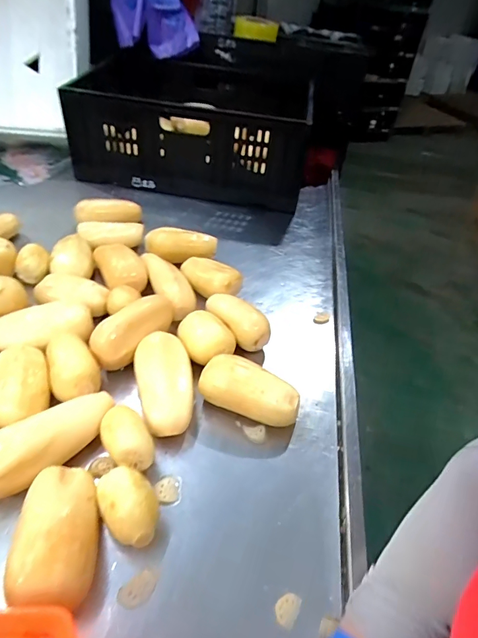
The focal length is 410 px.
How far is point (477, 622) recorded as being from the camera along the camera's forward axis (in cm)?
21.2

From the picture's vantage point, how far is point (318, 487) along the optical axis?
0.53 m

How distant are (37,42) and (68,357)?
3.602ft

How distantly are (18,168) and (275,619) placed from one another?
121.8 centimetres

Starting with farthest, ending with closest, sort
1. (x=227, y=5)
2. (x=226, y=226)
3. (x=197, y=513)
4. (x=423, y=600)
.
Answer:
(x=227, y=5) → (x=226, y=226) → (x=197, y=513) → (x=423, y=600)

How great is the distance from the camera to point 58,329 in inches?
24.14

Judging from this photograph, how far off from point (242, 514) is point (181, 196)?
850 mm

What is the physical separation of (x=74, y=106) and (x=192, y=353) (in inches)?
29.89

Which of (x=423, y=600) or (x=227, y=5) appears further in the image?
(x=227, y=5)

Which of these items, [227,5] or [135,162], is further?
[227,5]

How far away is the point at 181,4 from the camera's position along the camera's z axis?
1.26 meters

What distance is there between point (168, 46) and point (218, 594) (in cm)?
140.2

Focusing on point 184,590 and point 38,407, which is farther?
point 38,407

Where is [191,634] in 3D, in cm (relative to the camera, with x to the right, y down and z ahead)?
(-4.9, 32.0, 41.3)

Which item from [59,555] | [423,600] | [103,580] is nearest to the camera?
[423,600]

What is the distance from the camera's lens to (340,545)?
1.572 ft

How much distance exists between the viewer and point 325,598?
17.27 inches

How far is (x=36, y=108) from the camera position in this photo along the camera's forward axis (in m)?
1.29

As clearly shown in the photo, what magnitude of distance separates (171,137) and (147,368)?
2.245 ft

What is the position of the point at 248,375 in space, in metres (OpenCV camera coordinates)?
(0.014, 0.081, 0.584)

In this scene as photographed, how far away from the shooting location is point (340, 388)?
0.65m

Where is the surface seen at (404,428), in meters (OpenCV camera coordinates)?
(0.648, 0.430, 1.593)

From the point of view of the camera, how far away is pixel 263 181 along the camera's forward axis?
1.07m
